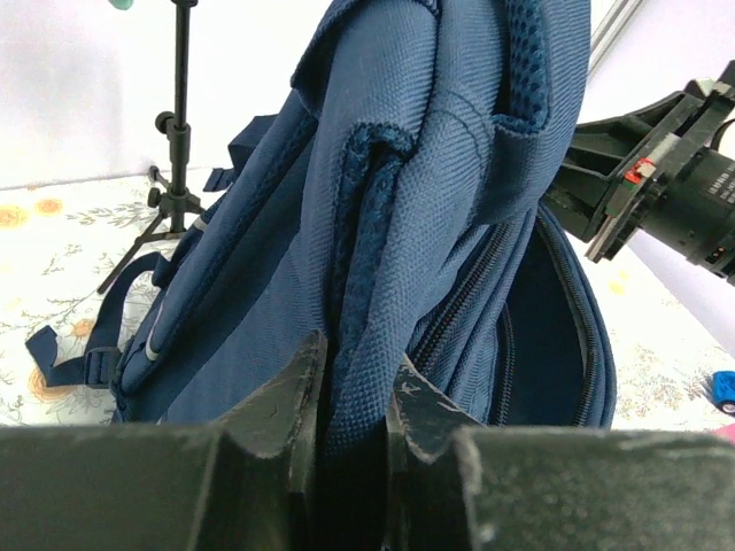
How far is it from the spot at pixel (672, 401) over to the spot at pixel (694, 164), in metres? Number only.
0.511
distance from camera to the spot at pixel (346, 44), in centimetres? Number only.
10.5
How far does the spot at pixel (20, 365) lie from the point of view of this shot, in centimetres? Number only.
42.9
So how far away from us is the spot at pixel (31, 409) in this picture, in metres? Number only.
0.410
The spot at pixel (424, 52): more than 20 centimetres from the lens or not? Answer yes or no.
No
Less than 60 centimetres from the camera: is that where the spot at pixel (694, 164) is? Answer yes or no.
Yes
